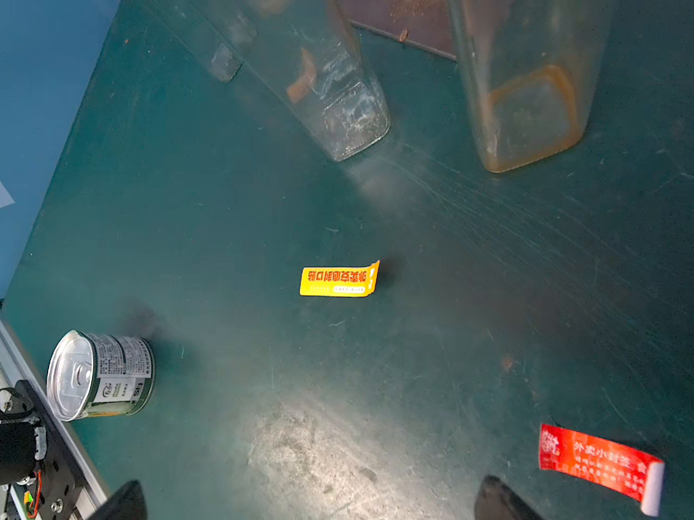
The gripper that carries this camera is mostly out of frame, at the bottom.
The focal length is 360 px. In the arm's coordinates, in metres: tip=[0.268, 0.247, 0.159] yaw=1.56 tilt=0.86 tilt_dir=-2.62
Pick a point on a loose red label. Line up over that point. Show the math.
Loose red label: pixel (599, 465)
Going straight down, the gripper lands at: (429, 448)
Error right in the picture ≈ 0.083 m
Error up in the picture ≈ -0.002 m
Picture right, in the arm's axes = (cos(yaw), sin(yaw)) = (cos(1.56), sin(1.56)) = (0.011, 1.000)
Picture up, in the arm's axes = (-sin(yaw), cos(yaw)) = (-1.000, 0.011)
Move = error right × picture right + error up × picture up = 0.083 × (0.011, 1.000) + (-0.002) × (-1.000, 0.011) = (0.003, 0.083) m
Target = tip + move = (0.268, 0.247) + (0.003, 0.083) = (0.271, 0.330) m
Length of the move = √(0.003² + 0.083²) = 0.083 m
Already lined up (within 0.02 m)? 0.083 ≥ 0.02, so no
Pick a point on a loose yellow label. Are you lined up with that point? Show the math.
Loose yellow label: pixel (338, 280)
Going straight down, the gripper lands at: (429, 448)
Error right in the picture ≈ -0.057 m
Error up in the picture ≈ 0.109 m
Picture right, in the arm's axes = (cos(yaw), sin(yaw)) = (cos(1.56), sin(1.56)) = (0.011, 1.000)
Picture up, in the arm's axes = (-sin(yaw), cos(yaw)) = (-1.000, 0.011)
Move = error right × picture right + error up × picture up = -0.057 × (0.011, 1.000) + 0.109 × (-1.000, 0.011) = (-0.110, -0.056) m
Target = tip + move = (0.268, 0.247) + (-0.110, -0.056) = (0.158, 0.191) m
Length of the move = √((-0.110)² + (-0.056)²) = 0.123 m
Lined up (within 0.02 m)? 0.123 ≥ 0.02, so no
